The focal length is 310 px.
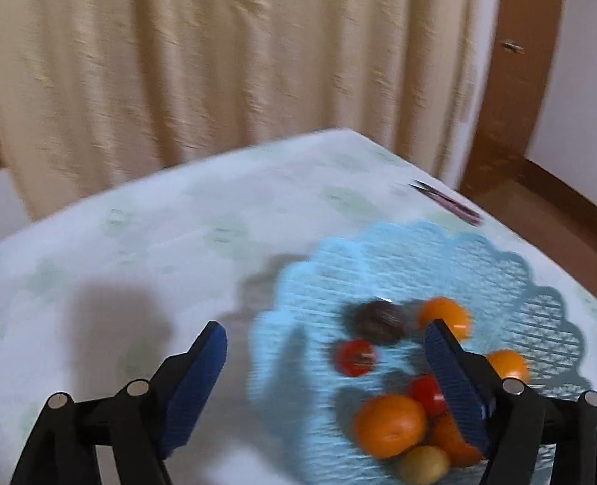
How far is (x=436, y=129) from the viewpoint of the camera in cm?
81.7

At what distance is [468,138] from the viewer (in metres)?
1.250

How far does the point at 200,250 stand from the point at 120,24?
0.478 metres

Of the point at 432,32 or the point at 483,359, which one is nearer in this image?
the point at 483,359

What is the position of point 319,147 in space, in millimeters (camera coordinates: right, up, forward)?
(29, 141, 443)

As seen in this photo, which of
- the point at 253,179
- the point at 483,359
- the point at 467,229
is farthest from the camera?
the point at 253,179

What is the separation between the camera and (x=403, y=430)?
0.433 feet

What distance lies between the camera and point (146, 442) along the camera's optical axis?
51 mm

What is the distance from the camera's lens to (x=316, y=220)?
0.318 m

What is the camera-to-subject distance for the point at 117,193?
1.102 feet

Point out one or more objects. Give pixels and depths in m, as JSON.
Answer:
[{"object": "dark brown wrinkled fruit", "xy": [379, 323], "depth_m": 0.198}, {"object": "small yellowish fruit", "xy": [424, 466], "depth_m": 0.115}, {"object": "light blue lattice basket", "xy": [505, 257], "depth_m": 0.199}]

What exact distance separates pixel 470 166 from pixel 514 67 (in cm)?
62.3

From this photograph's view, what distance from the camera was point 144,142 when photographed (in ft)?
1.874

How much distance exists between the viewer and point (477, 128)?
1246 mm

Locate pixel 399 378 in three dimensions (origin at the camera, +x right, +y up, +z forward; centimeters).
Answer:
(6.7, -9.2, 18.6)

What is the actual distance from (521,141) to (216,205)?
7.045 ft

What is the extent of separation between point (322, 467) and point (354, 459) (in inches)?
0.76

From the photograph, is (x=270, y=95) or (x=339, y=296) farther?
(x=270, y=95)
